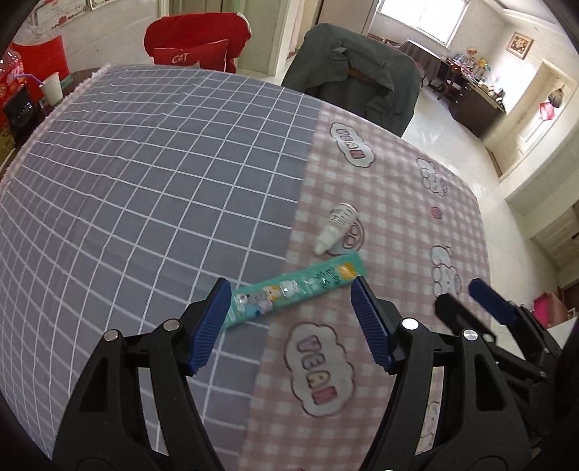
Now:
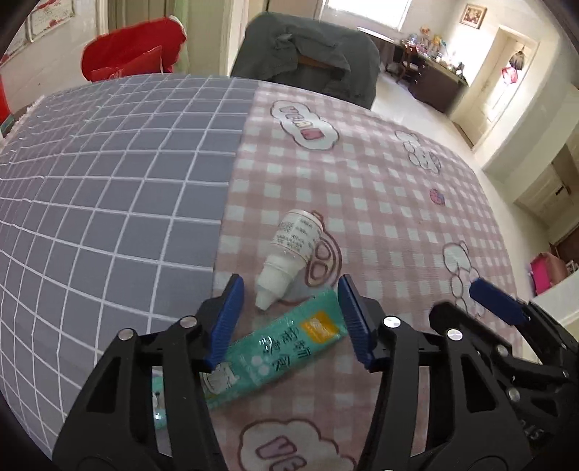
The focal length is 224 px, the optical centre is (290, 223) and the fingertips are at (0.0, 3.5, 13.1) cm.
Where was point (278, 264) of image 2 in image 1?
[331, 230]
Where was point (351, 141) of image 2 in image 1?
[382, 163]
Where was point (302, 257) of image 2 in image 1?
[345, 229]
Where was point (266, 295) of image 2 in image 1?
[321, 246]
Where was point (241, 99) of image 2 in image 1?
[309, 116]
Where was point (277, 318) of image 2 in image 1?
[323, 261]
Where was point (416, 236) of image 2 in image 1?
[414, 235]
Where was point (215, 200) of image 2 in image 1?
[294, 189]
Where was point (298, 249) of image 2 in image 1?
[343, 223]
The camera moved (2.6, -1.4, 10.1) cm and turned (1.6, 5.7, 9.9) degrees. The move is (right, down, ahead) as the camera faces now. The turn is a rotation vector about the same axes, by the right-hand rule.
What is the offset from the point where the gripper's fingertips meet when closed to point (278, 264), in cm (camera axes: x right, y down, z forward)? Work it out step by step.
In image 1: (331, 230)
Lens distortion: small
Corrected for the turn = (331, 230) rotated by (-1.6, -5.7, -9.9) degrees = (310, 231)
Shift in y = 231 - 264 = -33 px
Pixels from centre = 231 - 223 = 8 px
Depth = (focal length * move down - pixels from centre * move ahead) / shift = (224 * (-1.4) - 8 * 10.1) / (-33) = (-313.6 - 80.8) / (-33) = -394.4 / (-33) = 12.0 cm
Right of the camera = (x - centre x) * depth / focal length = (278 - 290) * 12.0 / 224 = -0.6 cm
Down from the camera = (y - centre y) * depth / focal length = (264 - 223) * 12.0 / 224 = 2.2 cm
From the fingertips = (right, down, depth) - fingertips = (-0.6, 2.2, 12.0) - (0.0, 3.5, 13.1) = (-0.6, -1.3, -1.1) cm
Would closing now pinch that exact spot? maybe
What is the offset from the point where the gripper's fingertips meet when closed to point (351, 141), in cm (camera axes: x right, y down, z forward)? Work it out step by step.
In image 1: (382, 163)
Lens distortion: too large to triangulate
Depth by eye ≈ 22.1 cm
Right of the camera ≈ 6.5 cm
Down from the camera ≈ -8.7 cm
From the fingertips = (right, down, depth) - fingertips = (6.5, -8.7, 22.1) - (0.0, 3.5, 13.1) = (6.5, -12.2, 9.0) cm
Would closing now pinch that exact spot? no
